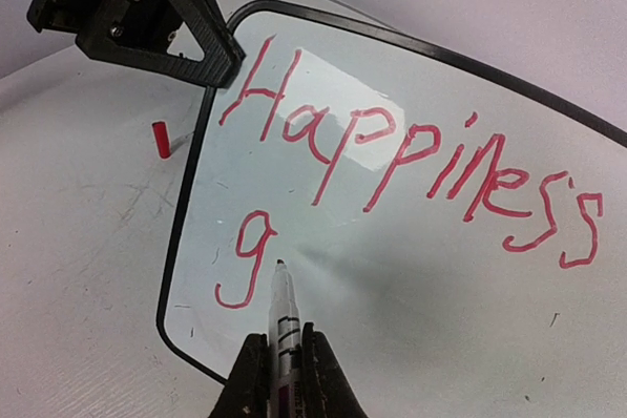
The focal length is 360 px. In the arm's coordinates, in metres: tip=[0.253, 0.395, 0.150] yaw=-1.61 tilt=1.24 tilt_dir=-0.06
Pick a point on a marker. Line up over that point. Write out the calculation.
Marker: at (284, 309)
Going straight down, the gripper lands at: (271, 406)
Offset right in the picture ~ -0.003 m
Offset up in the picture ~ 0.013 m
Picture right, in the arm's axes = (cos(yaw), sin(yaw)) = (cos(-1.61), sin(-1.61)) = (-0.039, -0.999)
Picture up, in the arm's axes = (-sin(yaw), cos(yaw)) = (0.999, -0.039)
Move = offset right * picture right + offset up * picture up = -0.003 * (-0.039, -0.999) + 0.013 * (0.999, -0.039) = (0.013, 0.002) m
Target = tip + move = (0.253, 0.395) + (0.013, 0.002) = (0.266, 0.397) m
Distance to move = sqrt(0.013**2 + 0.002**2) = 0.013 m
Lined up already (within 0.02 m)? 0.013 < 0.02, so yes
